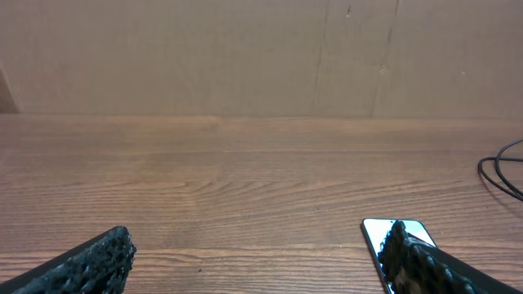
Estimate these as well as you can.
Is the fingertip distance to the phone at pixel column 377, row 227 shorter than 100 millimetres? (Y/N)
N.
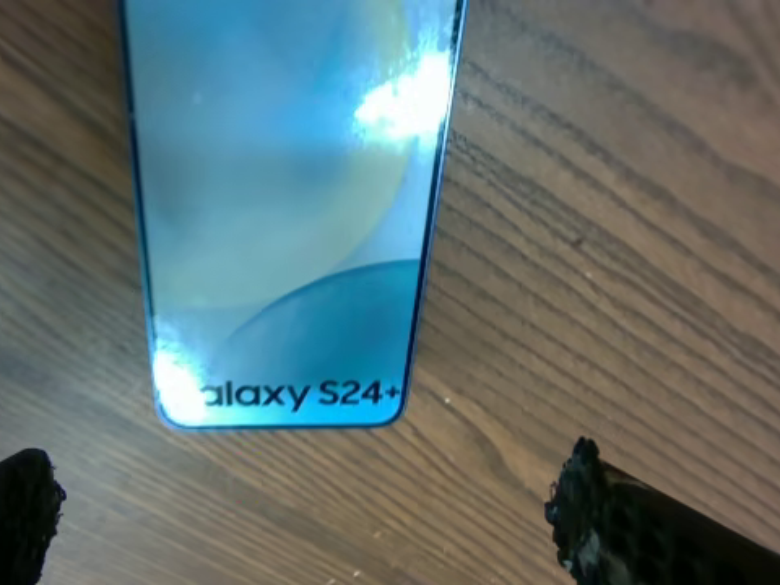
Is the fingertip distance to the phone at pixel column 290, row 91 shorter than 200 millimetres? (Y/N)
Y.
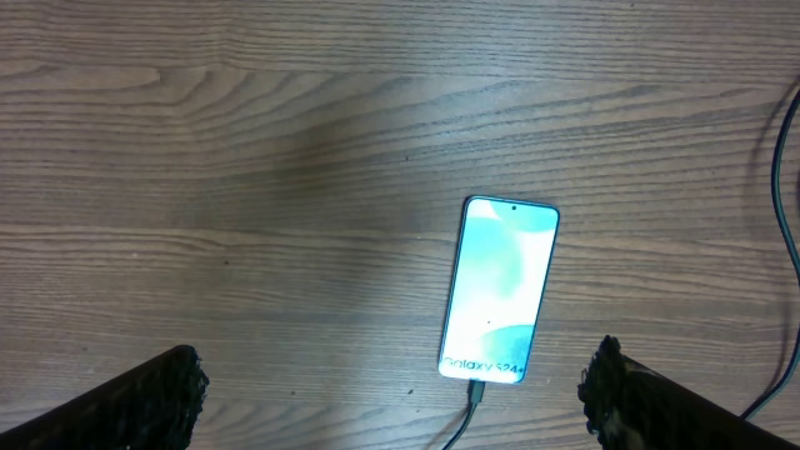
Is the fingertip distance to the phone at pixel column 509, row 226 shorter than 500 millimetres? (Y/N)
Y.
